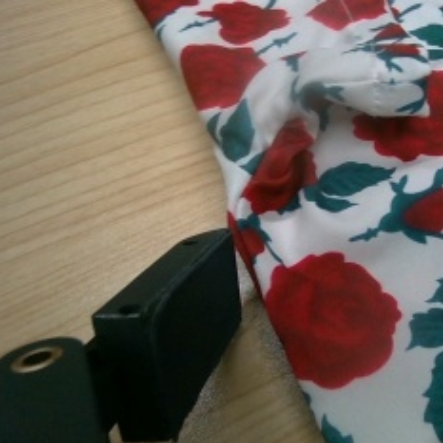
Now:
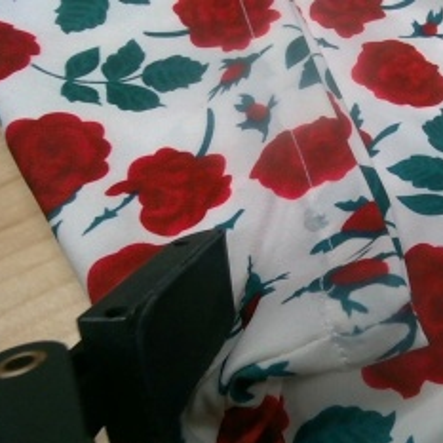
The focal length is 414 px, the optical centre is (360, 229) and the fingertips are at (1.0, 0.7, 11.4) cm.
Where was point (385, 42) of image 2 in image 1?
out of view
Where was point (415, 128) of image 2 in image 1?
[434, 8]
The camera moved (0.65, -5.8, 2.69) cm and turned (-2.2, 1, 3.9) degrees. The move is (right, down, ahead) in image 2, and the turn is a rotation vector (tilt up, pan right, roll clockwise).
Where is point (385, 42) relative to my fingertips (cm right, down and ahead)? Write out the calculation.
Same point in image 1: out of view, so can't triangulate
Depth by eye ~ 13.7 cm
Right of the camera = (x - centre x) * depth / focal length = (385 - 360) * 13.7 / 414 = 0.8 cm
Down from the camera = (y - centre y) * depth / focal length = (42 - 229) * 13.7 / 414 = -6.2 cm
From the fingertips = (right, down, depth) - fingertips = (0.8, -6.2, 13.7) - (1.0, 0.7, 11.4) = (-0.2, -6.9, 2.3) cm
Between the fingers? no
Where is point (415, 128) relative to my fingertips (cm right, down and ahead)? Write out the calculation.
Same point in image 1: (434, 8)
Lens distortion: small
Corrected for the turn = (434, 8) rotated by (2.2, -1, -3.9) degrees = (412, -17)
Parallax in y = -17 - 128 = -145 px
Pixels from centre = -17 - 229 = -246 px
Depth = (focal length * move down - pixels from centre * move ahead) / parallax = (414 * (-5.8) - (-246) * 2.69) / (-145) = (-2401.2 - (-661.74)) / (-145) = -1739.46 / (-145) = 12.0 cm
Right of the camera = (x - centre x) * depth / focal length = (415 - 360) * 12.0 / 414 = 1.6 cm
Down from the camera = (y - centre y) * depth / focal length = (128 - 229) * 12.0 / 414 = -2.9 cm
From the fingertips = (right, down, depth) - fingertips = (1.6, -2.9, 12.0) - (1.0, 0.7, 11.4) = (0.6, -3.6, 0.6) cm
Between the fingers? no
